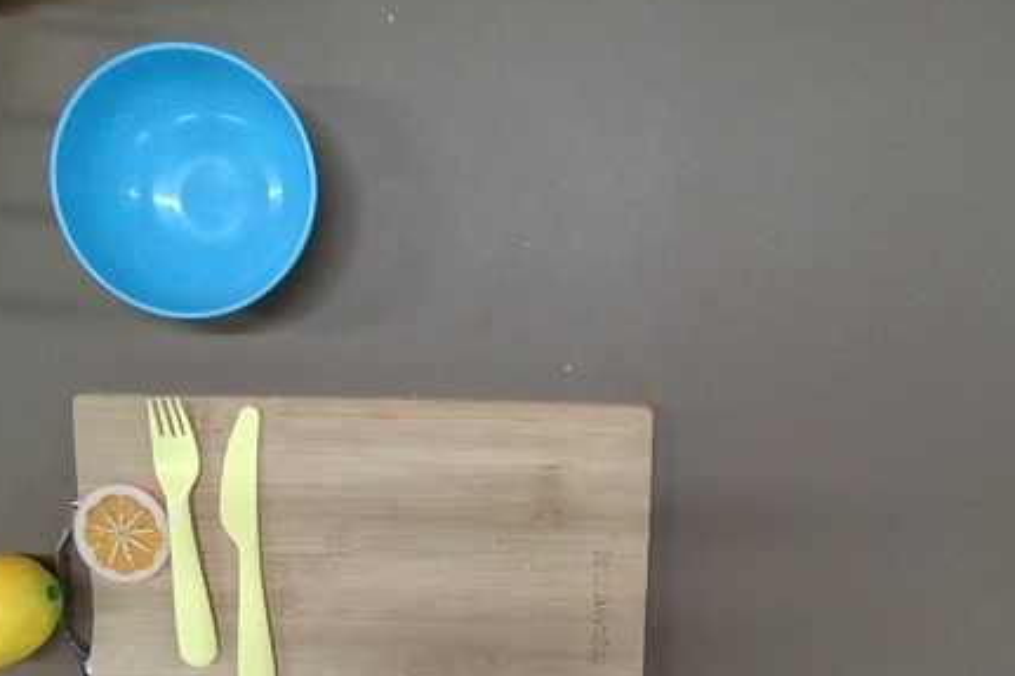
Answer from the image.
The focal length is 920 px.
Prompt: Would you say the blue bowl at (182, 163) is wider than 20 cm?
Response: no

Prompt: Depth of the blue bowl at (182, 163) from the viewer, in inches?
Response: approx. 19.7 in

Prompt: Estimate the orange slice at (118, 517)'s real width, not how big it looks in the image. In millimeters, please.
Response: approx. 57 mm

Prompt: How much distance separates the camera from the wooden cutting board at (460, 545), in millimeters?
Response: approx. 534 mm

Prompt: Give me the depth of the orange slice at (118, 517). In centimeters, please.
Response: approx. 52.9 cm

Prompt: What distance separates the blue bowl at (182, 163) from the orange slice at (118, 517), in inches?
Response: approx. 8.0 in

